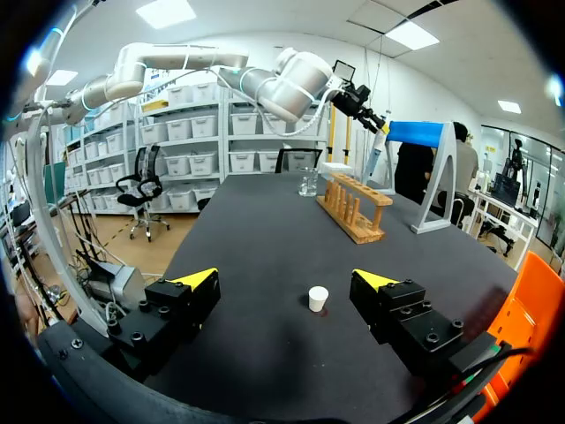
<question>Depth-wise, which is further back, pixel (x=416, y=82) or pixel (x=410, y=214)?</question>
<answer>It's pixel (x=416, y=82).</answer>
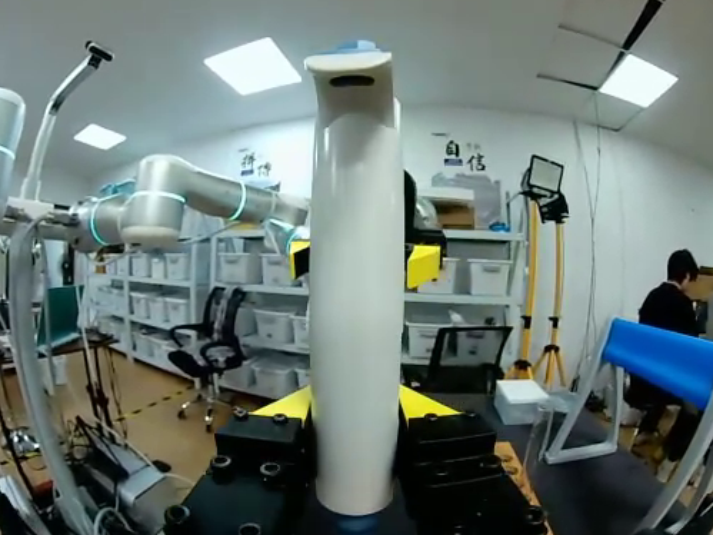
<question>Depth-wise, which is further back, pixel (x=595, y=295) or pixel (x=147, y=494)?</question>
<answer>It's pixel (x=595, y=295).</answer>
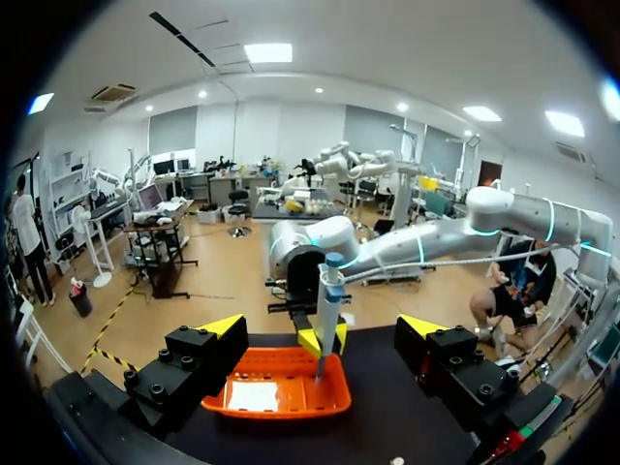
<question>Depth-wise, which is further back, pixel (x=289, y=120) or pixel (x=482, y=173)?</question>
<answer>It's pixel (x=482, y=173).</answer>
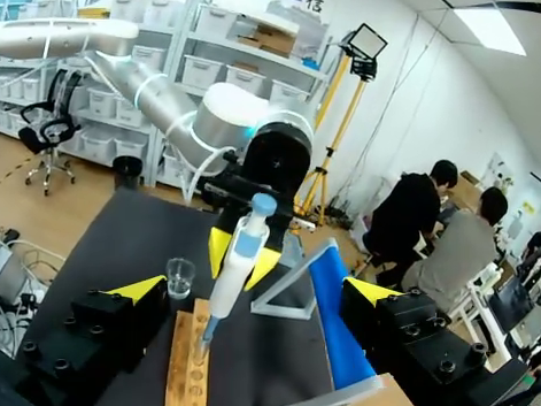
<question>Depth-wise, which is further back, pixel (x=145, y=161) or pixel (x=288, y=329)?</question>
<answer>It's pixel (x=145, y=161).</answer>
